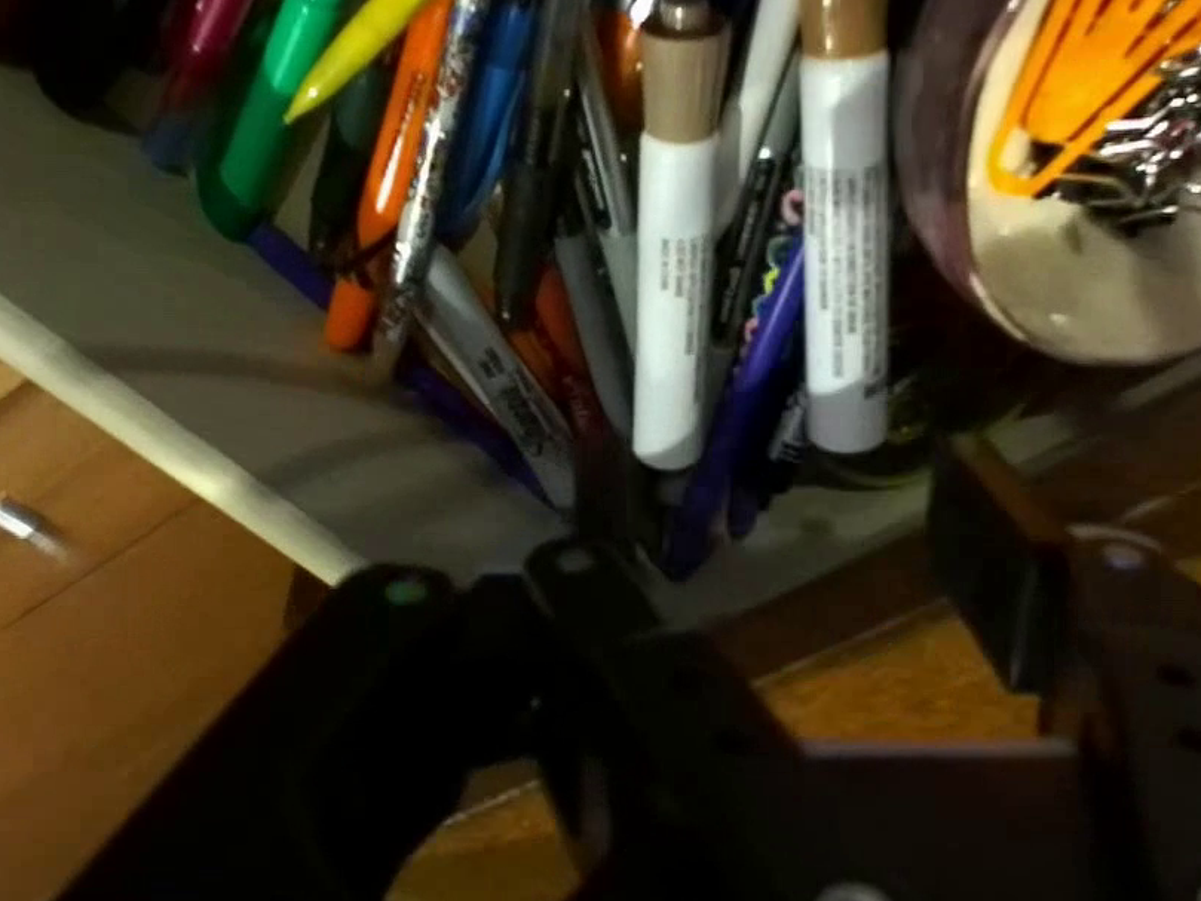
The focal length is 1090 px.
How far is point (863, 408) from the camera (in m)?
0.250
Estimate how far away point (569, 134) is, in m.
0.225
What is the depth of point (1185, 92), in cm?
20.6
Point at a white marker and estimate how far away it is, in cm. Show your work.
Location: (680, 40)
Edge pixels: (636, 230), (714, 231)
Size in pixels = sqrt((714 - 636)^2 + (231 - 230)^2) = 78 px
Real size ≈ 1.6 cm
Depth = focal length * real size / size in pixels = 1090 * 1.6 / 78 = 22.4 cm
